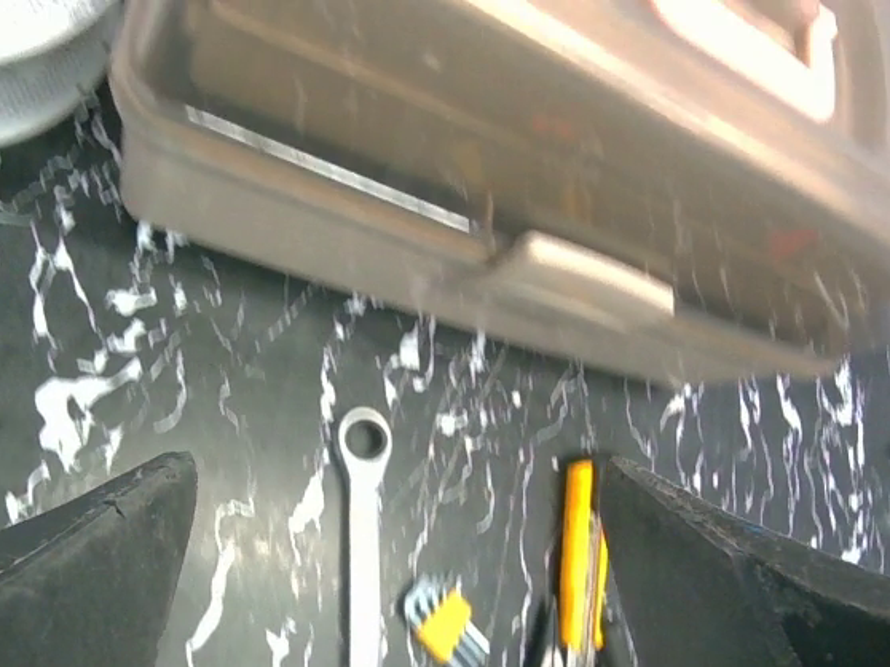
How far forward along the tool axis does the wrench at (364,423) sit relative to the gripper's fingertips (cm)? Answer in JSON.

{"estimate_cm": 14.9}

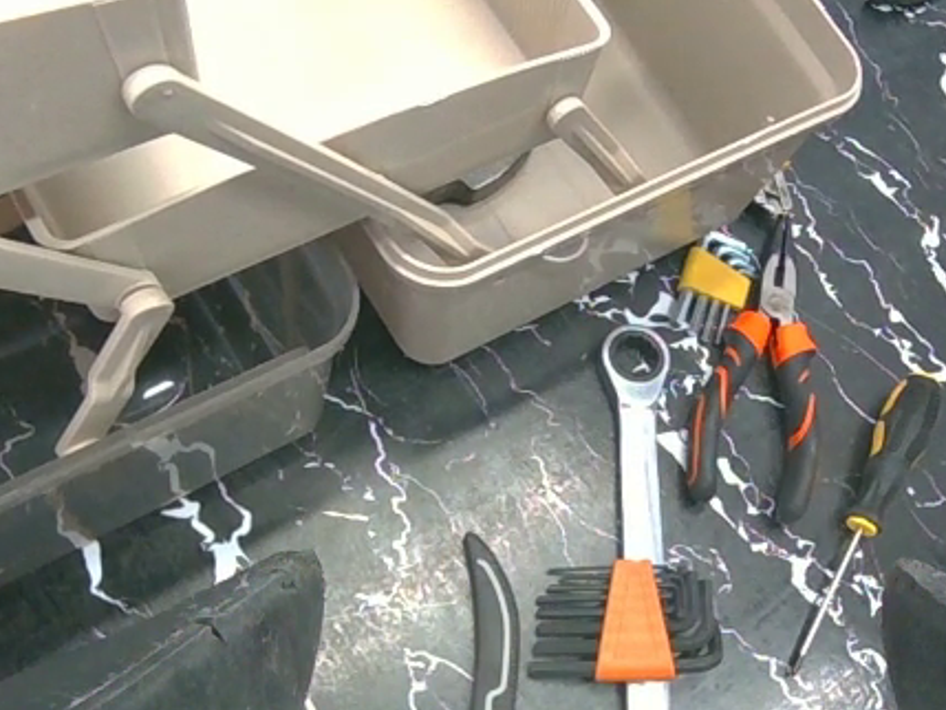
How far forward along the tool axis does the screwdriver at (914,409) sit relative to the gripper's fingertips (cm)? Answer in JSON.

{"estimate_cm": 22.0}

